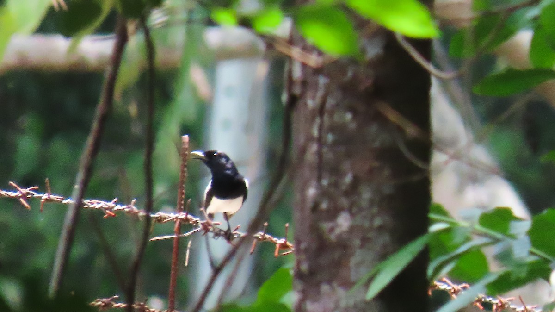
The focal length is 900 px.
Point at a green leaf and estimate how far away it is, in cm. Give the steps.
Location: (479, 37)
Opposite edges: (449, 50), (511, 24)
Span in pixels = √((511 − 449)² + (50 − 24)²) = 67 px
Actual span ≈ 11.0 cm
Depth = focal length × actual span ÷ span in pixels = 900 × 11.0 ÷ 67 = 147.8 cm
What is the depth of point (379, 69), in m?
1.358
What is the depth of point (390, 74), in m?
1.358
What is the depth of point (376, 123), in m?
1.357
